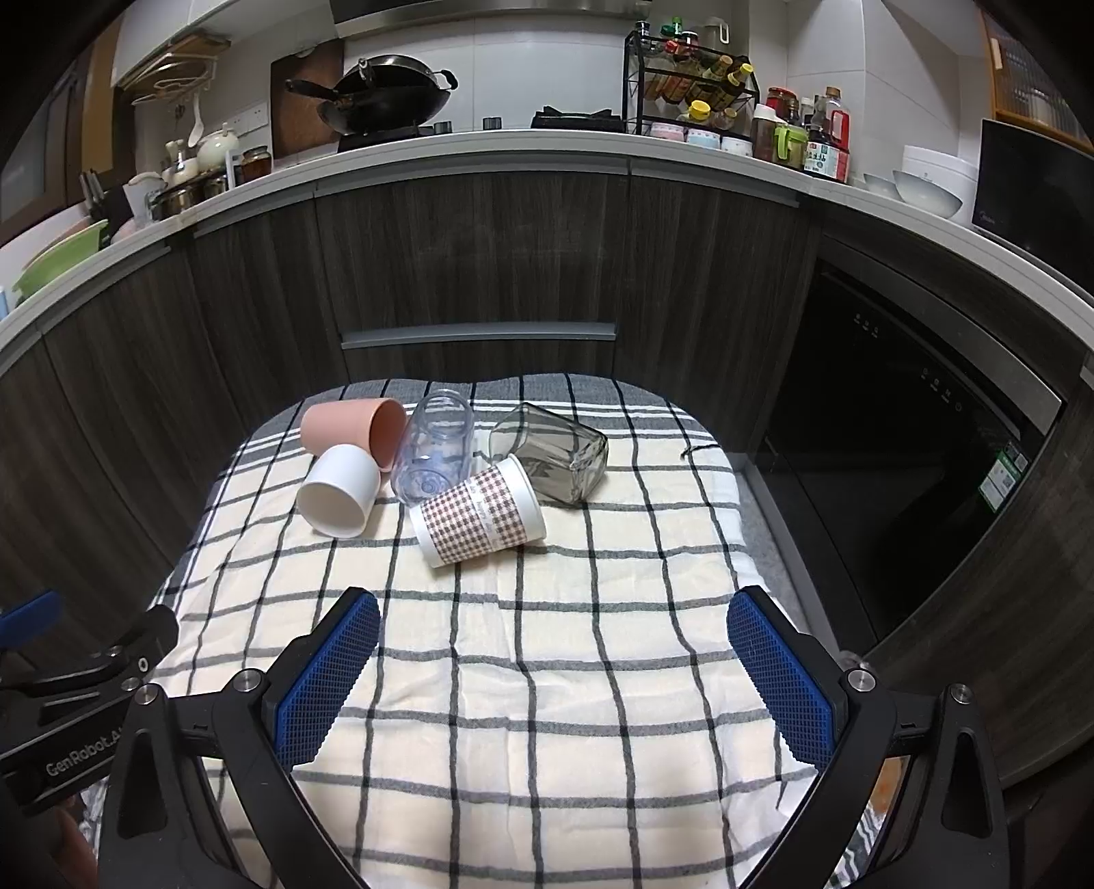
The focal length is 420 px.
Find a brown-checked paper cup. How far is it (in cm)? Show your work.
Pixel: (491, 511)
Opposite edges: (418, 540), (534, 493)
Size in the image = √((534 − 418)² + (540 − 493)²) = 125 px
Real size ≈ 9.5 cm
Distance = focal length × real size ÷ size in the image = 420 × 9.5 ÷ 125 = 31.9 cm
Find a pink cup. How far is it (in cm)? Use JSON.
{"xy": [370, 424], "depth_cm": 37.0}
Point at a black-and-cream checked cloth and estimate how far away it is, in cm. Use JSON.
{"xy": [552, 714], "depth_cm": 24.6}
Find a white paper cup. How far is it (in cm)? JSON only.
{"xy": [336, 498], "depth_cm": 32.1}
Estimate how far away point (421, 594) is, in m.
0.32
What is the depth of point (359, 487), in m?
0.33
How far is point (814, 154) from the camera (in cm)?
58.3
